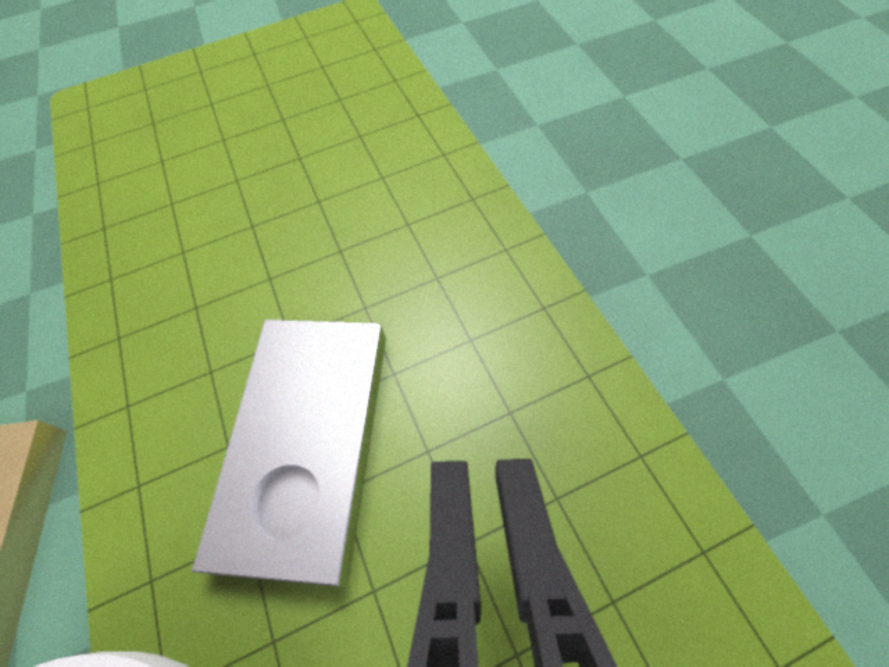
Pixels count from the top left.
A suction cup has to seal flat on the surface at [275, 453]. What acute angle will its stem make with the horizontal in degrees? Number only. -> 90
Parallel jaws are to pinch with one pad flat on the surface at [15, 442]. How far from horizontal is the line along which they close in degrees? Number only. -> 90
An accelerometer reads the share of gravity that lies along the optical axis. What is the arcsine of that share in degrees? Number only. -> 62
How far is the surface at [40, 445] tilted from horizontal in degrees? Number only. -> 90
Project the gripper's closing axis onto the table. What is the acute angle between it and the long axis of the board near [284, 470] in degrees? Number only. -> 84
